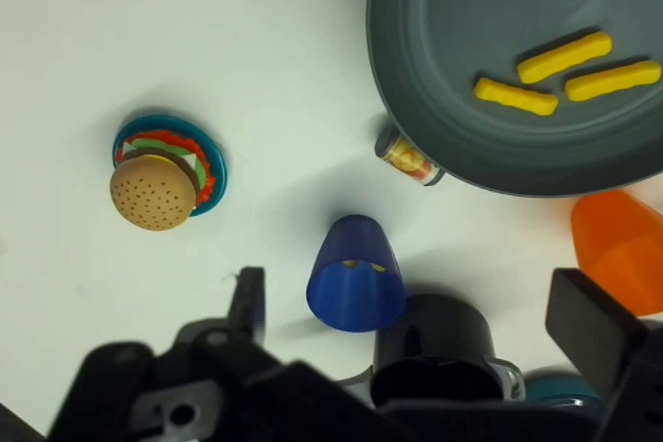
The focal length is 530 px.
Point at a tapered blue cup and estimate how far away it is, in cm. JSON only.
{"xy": [356, 293], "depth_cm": 44.3}
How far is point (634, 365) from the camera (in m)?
0.098
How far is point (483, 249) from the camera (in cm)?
47.0
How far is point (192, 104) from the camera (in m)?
0.418
